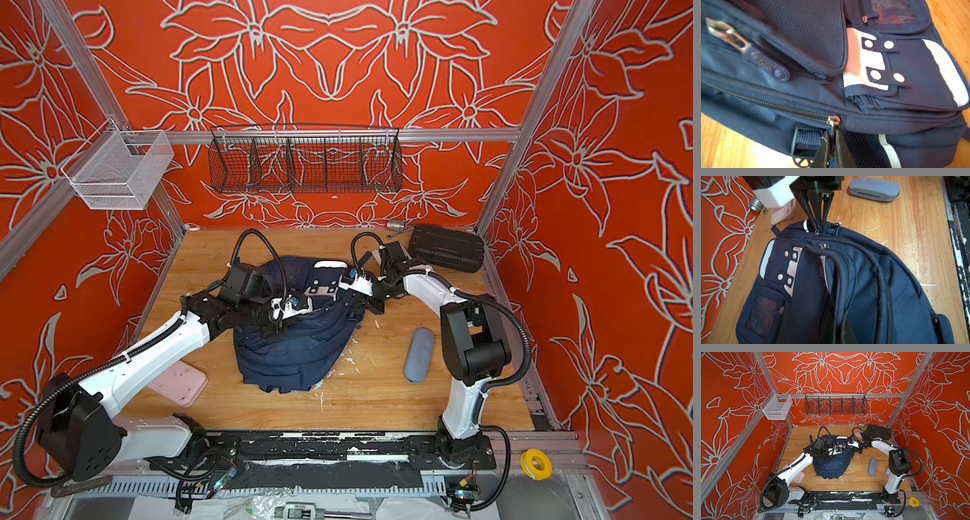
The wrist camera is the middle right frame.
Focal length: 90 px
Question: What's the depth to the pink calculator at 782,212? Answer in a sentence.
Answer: Relative to the camera, the pink calculator at 782,212 sits at a depth of 38.5cm.

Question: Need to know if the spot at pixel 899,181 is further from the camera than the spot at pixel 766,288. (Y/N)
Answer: Y

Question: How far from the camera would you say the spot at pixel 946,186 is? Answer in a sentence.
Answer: The spot at pixel 946,186 appears at a camera distance of 27.0cm.

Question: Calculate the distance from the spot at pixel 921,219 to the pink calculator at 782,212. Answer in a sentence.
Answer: A straight line from the spot at pixel 921,219 to the pink calculator at 782,212 would be 48.0cm long.

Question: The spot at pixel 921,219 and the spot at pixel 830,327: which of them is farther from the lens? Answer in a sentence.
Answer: Of the spot at pixel 921,219 and the spot at pixel 830,327, the camera is farther from the spot at pixel 921,219.

